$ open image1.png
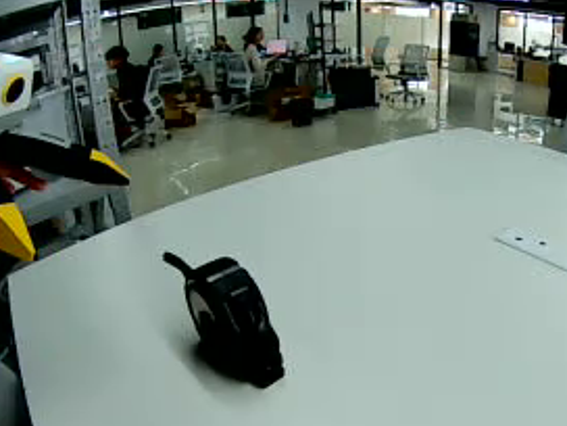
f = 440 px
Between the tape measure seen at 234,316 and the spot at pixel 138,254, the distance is 0.302 metres.
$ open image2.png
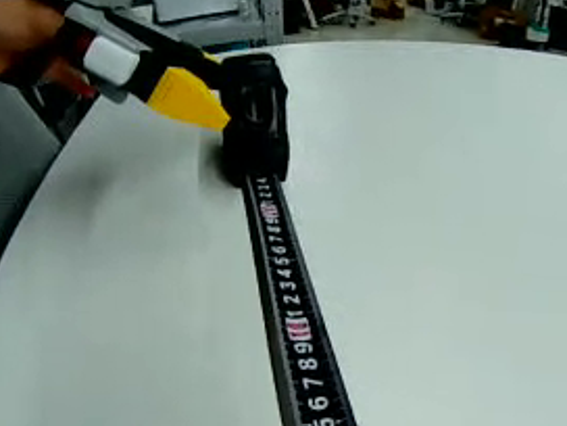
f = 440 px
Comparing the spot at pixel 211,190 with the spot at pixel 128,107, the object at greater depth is the spot at pixel 128,107.
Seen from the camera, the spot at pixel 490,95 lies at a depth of 0.486 metres.
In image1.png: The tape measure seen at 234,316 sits 0.340 metres from the camera.
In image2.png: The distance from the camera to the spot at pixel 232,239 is 0.272 metres.
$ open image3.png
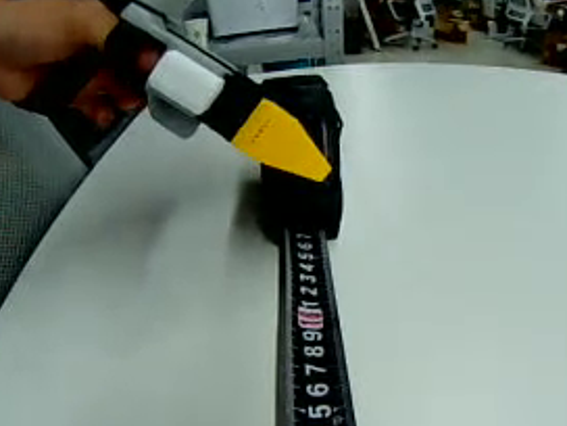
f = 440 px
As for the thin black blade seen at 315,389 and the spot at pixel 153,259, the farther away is the spot at pixel 153,259.
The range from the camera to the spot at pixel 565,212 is 0.263 metres.
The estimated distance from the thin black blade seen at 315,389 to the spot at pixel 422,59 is 4.075 metres.
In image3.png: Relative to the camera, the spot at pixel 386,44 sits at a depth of 4.221 metres.
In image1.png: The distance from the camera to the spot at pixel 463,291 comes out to 0.440 metres.
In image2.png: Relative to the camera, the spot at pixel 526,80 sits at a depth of 0.552 metres.
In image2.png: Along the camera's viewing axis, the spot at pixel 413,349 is 0.192 metres out.
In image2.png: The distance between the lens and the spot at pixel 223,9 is 1.237 metres.
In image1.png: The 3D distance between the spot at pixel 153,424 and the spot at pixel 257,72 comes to 5.331 metres.
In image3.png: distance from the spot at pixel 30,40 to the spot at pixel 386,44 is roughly 4.483 metres
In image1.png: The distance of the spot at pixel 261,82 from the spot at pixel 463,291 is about 5.178 metres.
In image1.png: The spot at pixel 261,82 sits 5.306 metres from the camera.
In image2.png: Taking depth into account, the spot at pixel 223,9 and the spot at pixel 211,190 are 1.107 metres apart.
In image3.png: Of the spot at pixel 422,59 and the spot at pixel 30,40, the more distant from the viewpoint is the spot at pixel 422,59.
